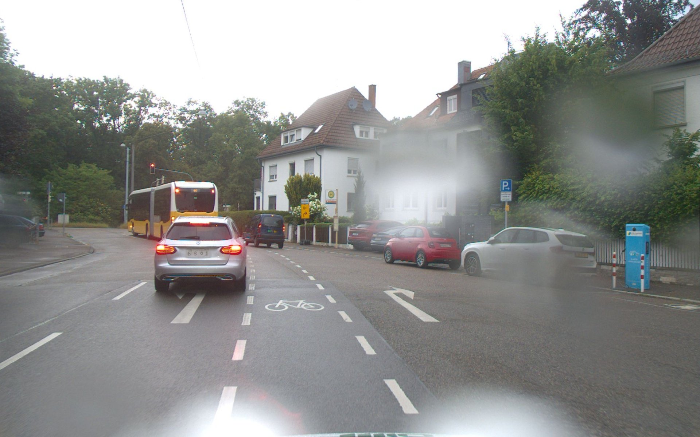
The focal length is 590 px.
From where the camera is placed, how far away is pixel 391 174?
138ft

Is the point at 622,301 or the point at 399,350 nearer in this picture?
the point at 399,350

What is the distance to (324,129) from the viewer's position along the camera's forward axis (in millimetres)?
50683

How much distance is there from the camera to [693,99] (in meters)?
22.0

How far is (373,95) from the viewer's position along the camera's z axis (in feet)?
181

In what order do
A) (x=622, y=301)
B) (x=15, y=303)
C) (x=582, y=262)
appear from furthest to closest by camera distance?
(x=582, y=262)
(x=622, y=301)
(x=15, y=303)

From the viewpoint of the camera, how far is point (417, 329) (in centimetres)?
763

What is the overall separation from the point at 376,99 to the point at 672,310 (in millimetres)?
46551

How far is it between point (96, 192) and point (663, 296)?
74782 millimetres

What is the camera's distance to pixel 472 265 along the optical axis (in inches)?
744

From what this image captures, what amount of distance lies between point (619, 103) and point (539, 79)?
3900 millimetres

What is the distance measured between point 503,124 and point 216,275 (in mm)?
17742

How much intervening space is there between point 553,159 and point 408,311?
15.3 meters

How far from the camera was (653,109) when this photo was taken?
23.3m

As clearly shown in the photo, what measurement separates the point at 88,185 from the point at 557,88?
66.4m

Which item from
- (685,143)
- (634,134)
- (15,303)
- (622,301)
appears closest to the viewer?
(15,303)

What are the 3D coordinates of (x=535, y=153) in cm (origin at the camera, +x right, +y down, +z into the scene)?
(733, -237, 2398)

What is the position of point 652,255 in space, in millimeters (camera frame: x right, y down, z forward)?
(9340, 1209, 18551)

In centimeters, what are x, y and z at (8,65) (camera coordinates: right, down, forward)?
(-1058, -433, 1792)

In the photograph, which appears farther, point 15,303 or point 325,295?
point 325,295

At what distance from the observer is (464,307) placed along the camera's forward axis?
984 cm

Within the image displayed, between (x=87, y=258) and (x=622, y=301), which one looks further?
(x=87, y=258)

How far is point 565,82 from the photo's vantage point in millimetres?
23808
